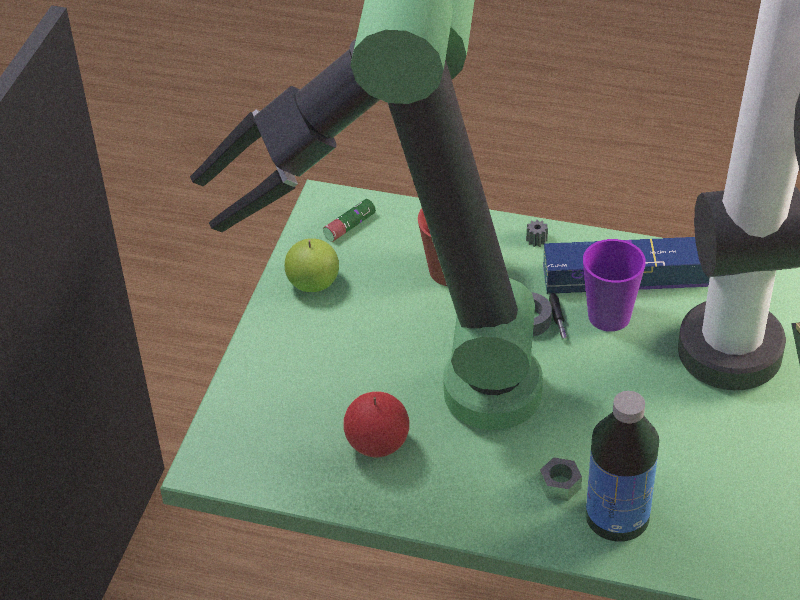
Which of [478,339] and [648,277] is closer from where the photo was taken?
[478,339]

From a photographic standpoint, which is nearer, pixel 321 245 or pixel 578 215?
pixel 321 245

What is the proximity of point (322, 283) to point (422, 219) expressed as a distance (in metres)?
0.138

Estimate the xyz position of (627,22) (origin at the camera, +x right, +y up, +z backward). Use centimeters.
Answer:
(47.5, 58.0, -343.0)

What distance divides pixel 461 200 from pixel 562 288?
370 millimetres

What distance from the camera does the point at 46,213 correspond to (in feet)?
6.693

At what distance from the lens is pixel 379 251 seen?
1.976 m

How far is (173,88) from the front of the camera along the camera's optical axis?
3.321 meters

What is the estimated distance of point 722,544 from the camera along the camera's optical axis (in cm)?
166.1

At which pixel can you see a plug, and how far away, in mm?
(557,314), 1877 mm

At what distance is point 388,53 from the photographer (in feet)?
4.711

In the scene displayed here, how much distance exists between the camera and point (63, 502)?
2.252 m

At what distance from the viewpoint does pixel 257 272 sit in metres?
2.941

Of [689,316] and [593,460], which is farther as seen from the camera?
[689,316]

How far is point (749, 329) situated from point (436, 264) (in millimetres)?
369

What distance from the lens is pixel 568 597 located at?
2438 mm

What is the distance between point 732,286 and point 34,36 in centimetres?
87.1

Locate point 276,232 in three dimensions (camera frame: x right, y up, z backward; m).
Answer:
(-0.227, 0.124, -3.013)

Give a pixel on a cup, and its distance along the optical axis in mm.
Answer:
(612,282), 1801 mm
